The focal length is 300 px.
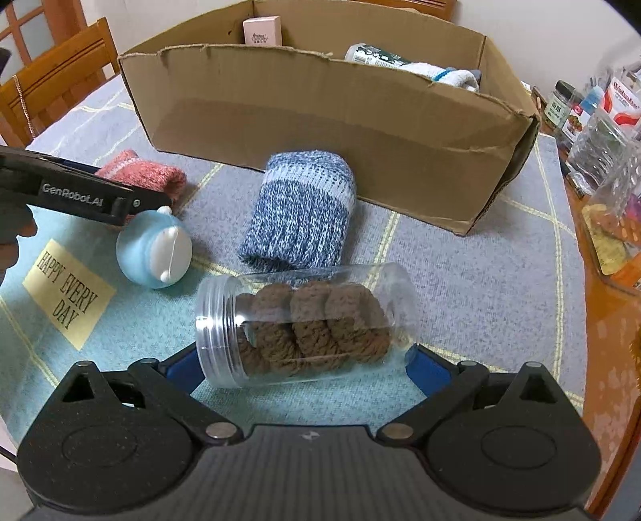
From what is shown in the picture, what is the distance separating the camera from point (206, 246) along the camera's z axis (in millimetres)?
187

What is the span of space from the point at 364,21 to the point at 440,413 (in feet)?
1.187

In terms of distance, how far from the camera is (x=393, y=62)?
23.1 cm

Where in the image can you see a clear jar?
(297, 325)

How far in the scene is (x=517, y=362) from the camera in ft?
0.477

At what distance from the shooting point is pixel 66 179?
0.308ft

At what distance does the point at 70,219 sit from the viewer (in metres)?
0.204

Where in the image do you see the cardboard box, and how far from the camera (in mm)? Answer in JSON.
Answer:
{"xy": [320, 132], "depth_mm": 159}

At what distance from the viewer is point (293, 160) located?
0.522 ft

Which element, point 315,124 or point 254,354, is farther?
point 315,124

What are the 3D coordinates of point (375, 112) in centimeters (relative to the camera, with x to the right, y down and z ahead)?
(3.3, -8.4, 13.5)

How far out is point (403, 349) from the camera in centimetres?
10.8

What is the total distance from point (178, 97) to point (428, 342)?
0.230 m

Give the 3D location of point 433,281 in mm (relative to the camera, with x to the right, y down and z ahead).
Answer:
(75, 4, 173)

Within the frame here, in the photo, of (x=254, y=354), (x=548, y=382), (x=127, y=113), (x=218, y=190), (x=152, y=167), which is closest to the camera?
(x=548, y=382)

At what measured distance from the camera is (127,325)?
0.159m

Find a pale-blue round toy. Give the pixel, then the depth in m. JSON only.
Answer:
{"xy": [154, 250], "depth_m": 0.141}

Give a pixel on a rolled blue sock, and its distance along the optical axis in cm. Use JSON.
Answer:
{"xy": [300, 208], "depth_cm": 15.0}

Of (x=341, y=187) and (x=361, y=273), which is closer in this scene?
(x=361, y=273)

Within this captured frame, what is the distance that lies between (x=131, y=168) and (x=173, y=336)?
0.420 ft

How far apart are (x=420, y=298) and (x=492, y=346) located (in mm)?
55
